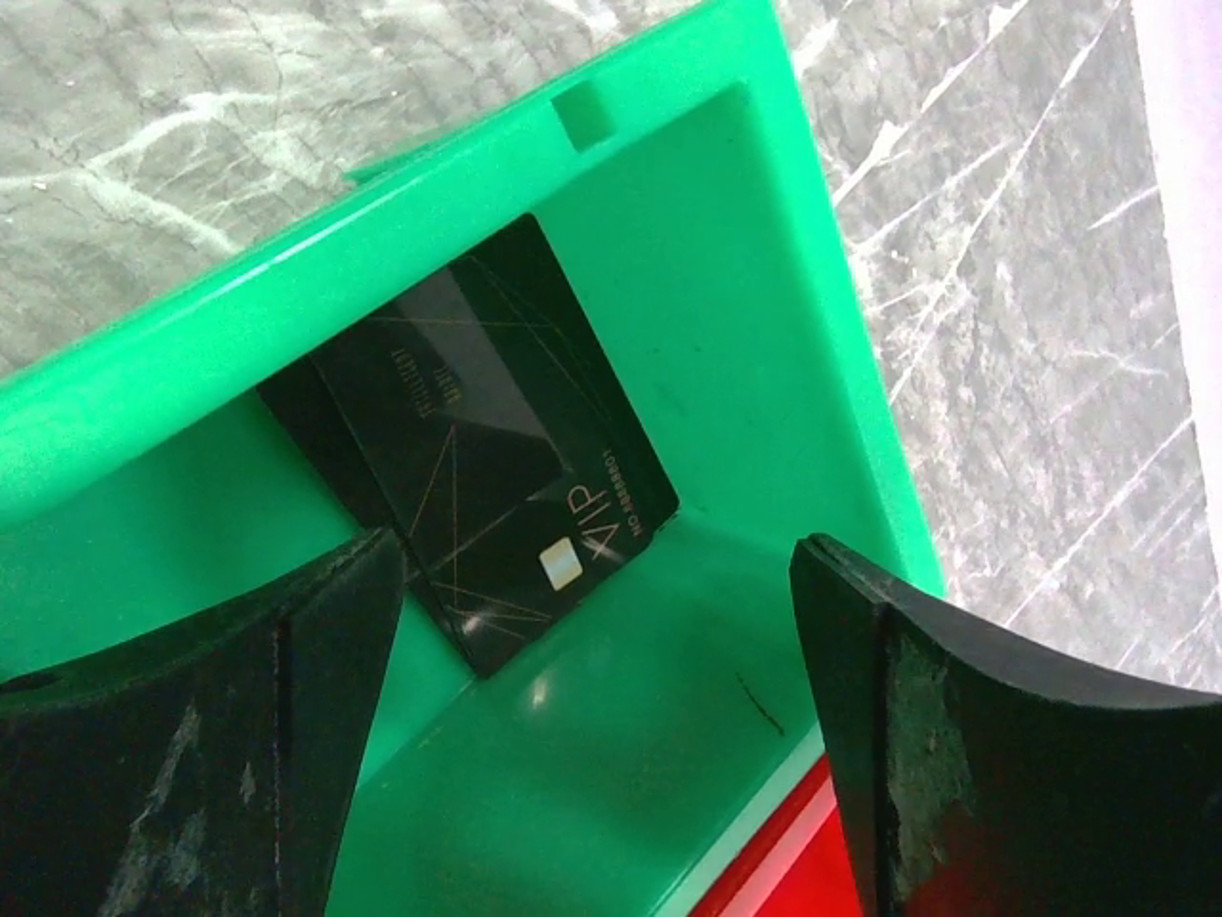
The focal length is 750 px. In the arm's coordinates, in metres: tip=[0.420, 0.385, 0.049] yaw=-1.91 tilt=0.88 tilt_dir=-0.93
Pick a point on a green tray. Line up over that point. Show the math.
Green tray: pixel (596, 778)
Where the gripper would land: (539, 505)
Error right in the picture ≈ -0.005 m (measured parallel to the ground, though from here the point appears right of the landing spot)
Error up in the picture ≈ -0.049 m
Picture right, in the arm's axes = (cos(yaw), sin(yaw)) = (cos(-1.91), sin(-1.91)) = (-0.333, -0.943)
Picture up, in the arm's axes = (-sin(yaw), cos(yaw)) = (0.943, -0.333)
Move = error right × picture right + error up × picture up = -0.005 × (-0.333, -0.943) + (-0.049) × (0.943, -0.333) = (-0.045, 0.021) m
Target = tip + move = (0.420, 0.385) + (-0.045, 0.021) = (0.375, 0.406) m
Distance to move = √((-0.045)² + 0.021²) = 0.050 m
Lined up before moving (within 0.02 m)? 0.050 ≥ 0.02, so no
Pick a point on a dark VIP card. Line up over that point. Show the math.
Dark VIP card: pixel (468, 421)
Where the gripper would land: (539, 505)
Error right in the picture ≈ -0.017 m
Error up in the picture ≈ 0.021 m
Picture right, in the arm's axes = (cos(yaw), sin(yaw)) = (cos(-1.91), sin(-1.91)) = (-0.333, -0.943)
Picture up, in the arm's axes = (-sin(yaw), cos(yaw)) = (0.943, -0.333)
Move = error right × picture right + error up × picture up = -0.017 × (-0.333, -0.943) + 0.021 × (0.943, -0.333) = (0.025, 0.009) m
Target = tip + move = (0.420, 0.385) + (0.025, 0.009) = (0.445, 0.394) m
Distance to move = √(0.025² + 0.009²) = 0.027 m
Lined up before moving (within 0.02 m)? 0.027 ≥ 0.02, so no
